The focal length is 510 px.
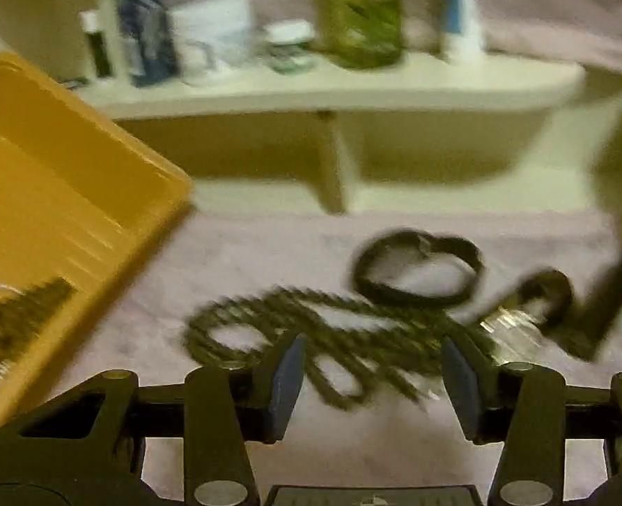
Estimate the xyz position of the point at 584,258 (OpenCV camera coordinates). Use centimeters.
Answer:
(17.3, 0.6, 30.0)

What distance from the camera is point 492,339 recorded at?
23.8 cm

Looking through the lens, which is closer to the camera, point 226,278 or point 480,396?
point 480,396

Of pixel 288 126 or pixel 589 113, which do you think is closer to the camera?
pixel 589 113

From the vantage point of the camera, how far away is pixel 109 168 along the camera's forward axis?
392mm

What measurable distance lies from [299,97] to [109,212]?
18.9 centimetres

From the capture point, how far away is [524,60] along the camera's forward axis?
33.0 centimetres

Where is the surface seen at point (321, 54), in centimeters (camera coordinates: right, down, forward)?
(0.6, -15.6, 39.3)

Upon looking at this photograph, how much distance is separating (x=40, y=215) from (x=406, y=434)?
1.049 feet

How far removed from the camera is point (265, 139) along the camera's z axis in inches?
18.41

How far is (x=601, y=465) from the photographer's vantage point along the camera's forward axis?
0.19m

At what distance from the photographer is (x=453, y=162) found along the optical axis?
0.43m

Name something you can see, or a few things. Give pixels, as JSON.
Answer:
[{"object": "black band", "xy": [420, 270]}]

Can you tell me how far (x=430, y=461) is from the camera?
0.706 feet

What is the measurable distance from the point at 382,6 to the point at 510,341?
8.98 inches

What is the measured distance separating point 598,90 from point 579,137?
1.81 inches

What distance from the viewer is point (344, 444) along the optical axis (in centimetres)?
23.1

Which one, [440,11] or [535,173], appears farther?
[535,173]
